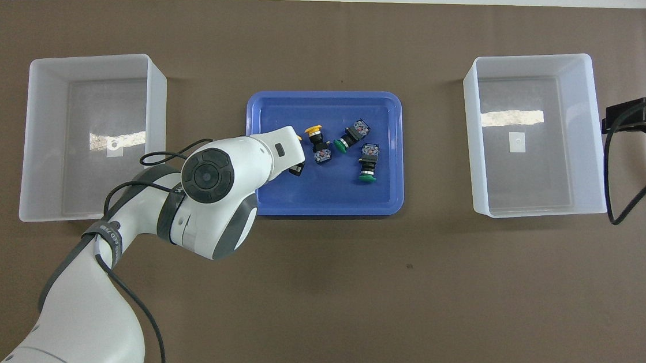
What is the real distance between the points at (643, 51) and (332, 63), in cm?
72.6
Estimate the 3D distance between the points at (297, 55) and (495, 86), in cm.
45.5
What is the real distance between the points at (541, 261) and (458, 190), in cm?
23.1
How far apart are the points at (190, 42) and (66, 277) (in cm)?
62.1
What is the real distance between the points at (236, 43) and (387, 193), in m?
0.487
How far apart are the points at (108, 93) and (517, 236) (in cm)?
96.3
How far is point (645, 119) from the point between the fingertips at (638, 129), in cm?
11.9
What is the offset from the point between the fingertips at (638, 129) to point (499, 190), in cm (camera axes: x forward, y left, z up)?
33.7, 5.2, -11.1
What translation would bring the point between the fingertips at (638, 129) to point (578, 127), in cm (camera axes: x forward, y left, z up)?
33.9, -12.4, 2.6
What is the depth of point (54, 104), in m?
0.857
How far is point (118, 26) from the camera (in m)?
0.924
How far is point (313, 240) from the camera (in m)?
0.857
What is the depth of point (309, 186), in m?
0.865
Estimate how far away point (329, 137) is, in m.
0.879
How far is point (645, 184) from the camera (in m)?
0.877
